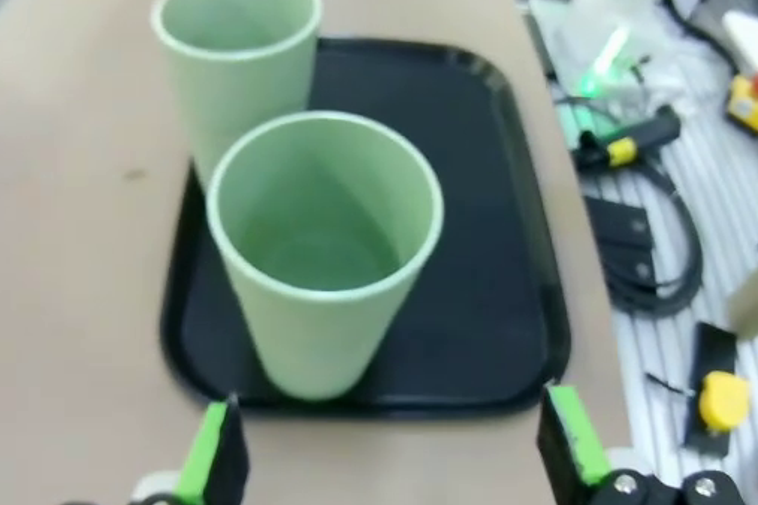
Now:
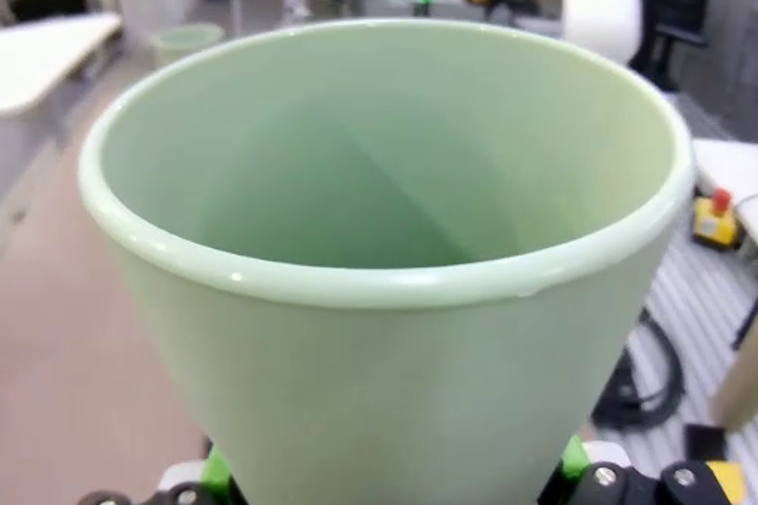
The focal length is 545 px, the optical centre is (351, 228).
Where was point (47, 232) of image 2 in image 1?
[12, 42]
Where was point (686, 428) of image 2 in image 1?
[698, 325]
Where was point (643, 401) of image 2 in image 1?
[659, 286]
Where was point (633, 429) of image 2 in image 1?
[643, 315]
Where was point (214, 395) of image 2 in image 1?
on the gripper
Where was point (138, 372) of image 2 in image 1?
[96, 204]
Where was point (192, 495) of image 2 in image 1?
on the gripper
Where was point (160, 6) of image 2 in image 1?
out of view
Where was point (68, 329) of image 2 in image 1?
[23, 153]
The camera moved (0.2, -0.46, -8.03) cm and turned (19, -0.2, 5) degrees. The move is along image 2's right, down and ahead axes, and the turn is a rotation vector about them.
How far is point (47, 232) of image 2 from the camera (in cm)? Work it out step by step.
In image 1: (12, 42)
Lens distortion: too large to triangulate
Depth by eye: about 59.9 cm
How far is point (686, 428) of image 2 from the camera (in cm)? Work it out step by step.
In image 1: (698, 325)
Lens distortion: too large to triangulate
Depth by eye: about 54.0 cm
